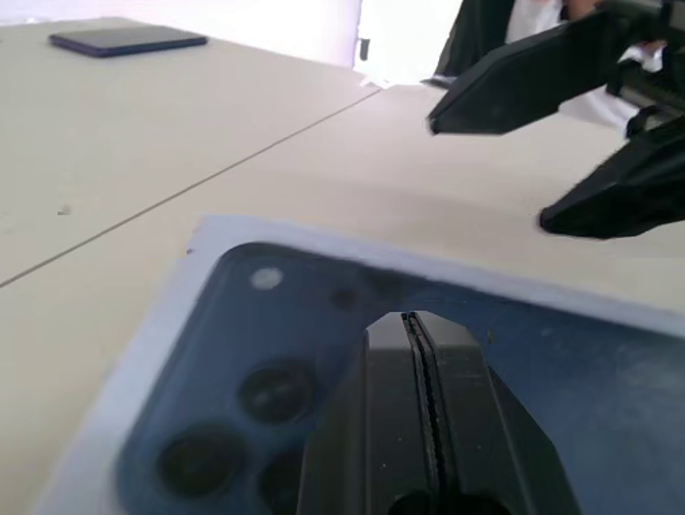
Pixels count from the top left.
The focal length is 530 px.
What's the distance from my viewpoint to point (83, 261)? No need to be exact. 22 centimeters from the camera.
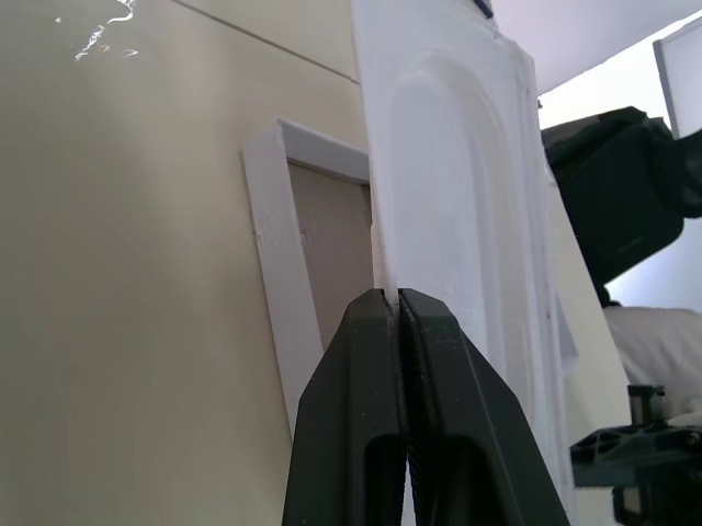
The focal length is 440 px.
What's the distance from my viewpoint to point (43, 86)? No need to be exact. 12 centimeters from the camera.
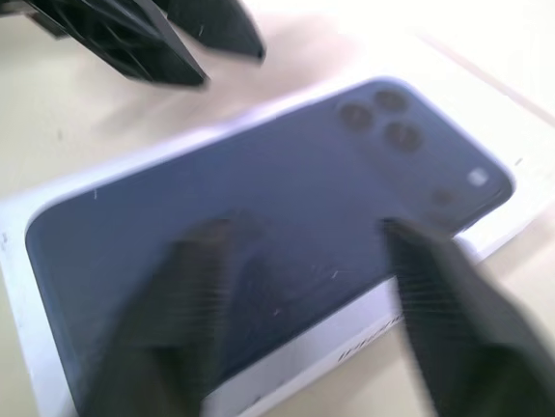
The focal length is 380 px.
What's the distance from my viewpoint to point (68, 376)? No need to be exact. 10 centimeters from the camera.
